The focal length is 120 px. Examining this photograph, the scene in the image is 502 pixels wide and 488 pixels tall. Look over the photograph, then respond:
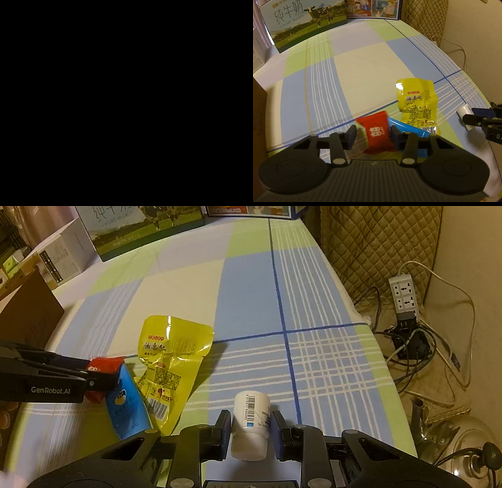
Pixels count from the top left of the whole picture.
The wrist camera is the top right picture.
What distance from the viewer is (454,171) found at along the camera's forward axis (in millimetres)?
43

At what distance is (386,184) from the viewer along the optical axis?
0.04m

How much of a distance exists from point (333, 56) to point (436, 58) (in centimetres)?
26.6

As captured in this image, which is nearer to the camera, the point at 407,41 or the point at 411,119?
the point at 411,119

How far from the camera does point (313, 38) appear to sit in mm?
313

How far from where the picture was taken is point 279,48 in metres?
0.27

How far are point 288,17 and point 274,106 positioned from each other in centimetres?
27.0

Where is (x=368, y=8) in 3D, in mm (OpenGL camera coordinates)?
(-33, 350, -346)

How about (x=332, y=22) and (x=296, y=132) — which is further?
(x=332, y=22)

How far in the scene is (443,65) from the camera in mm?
264

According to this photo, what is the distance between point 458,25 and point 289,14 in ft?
2.90

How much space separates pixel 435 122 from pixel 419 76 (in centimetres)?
10.6

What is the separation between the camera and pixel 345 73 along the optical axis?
23.7 cm

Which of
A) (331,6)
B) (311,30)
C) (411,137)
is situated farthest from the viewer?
(311,30)

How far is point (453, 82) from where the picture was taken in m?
0.24

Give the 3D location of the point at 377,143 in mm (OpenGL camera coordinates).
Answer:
(0, -53, -140)

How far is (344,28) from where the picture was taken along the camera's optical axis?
1.108 feet
